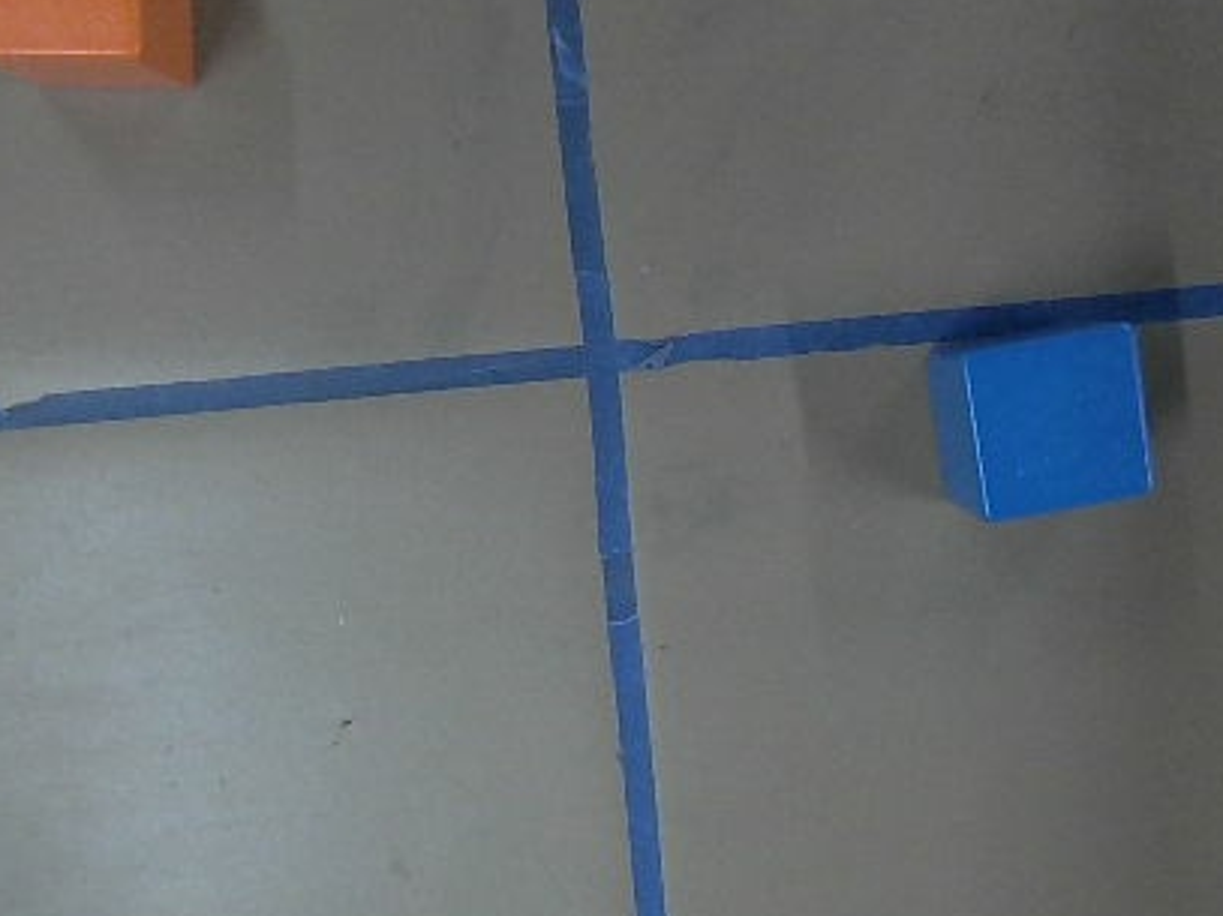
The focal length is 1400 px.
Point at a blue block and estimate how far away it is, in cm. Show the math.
Location: (1044, 412)
Edges: (940, 438), (1142, 411)
Apparent size = √((1142 − 940)² + (438 − 411)²) = 204 px
Actual size ≈ 5.8 cm
Distance from the camera = focal length × actual size / apparent size = 1400 × 5.8 / 204 = 39.8 cm
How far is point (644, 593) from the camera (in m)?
0.452
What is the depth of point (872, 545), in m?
0.449
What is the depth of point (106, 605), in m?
0.451
